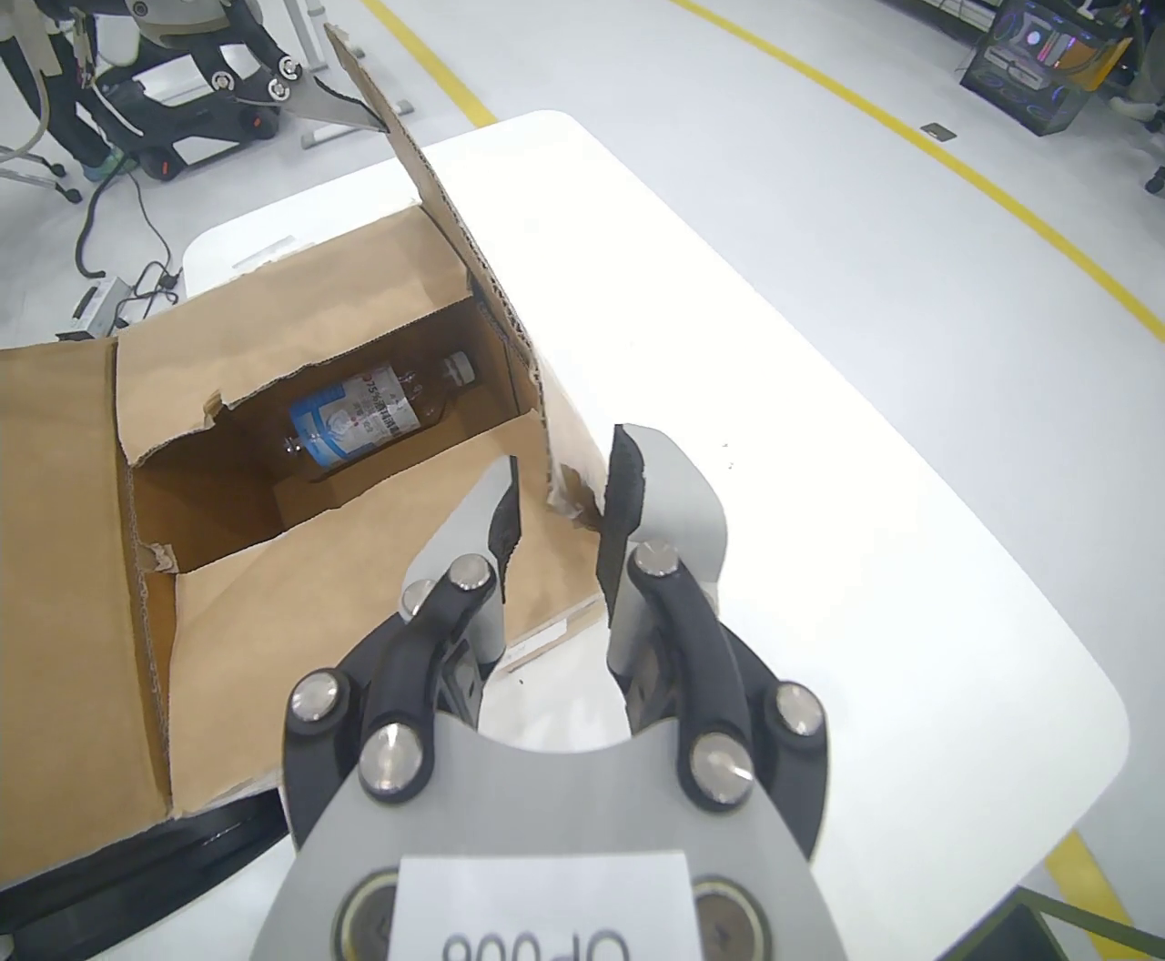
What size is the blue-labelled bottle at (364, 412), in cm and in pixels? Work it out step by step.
Actual size ~ 18.0 cm
Edges: (284, 450), (470, 364)
Size in pixels = sqrt((470 - 284)**2 + (450 - 364)**2) = 205 px
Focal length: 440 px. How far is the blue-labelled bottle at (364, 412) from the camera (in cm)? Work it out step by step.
Depth = focal length * actual size / size in pixels = 440 * 18.0 / 205 = 38.6 cm
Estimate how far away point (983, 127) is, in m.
1.630
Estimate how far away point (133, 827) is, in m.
0.159
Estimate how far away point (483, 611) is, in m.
0.082
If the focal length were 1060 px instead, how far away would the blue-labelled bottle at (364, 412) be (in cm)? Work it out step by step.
Depth = focal length * actual size / size in pixels = 1060 * 18.0 / 205 = 93.1 cm
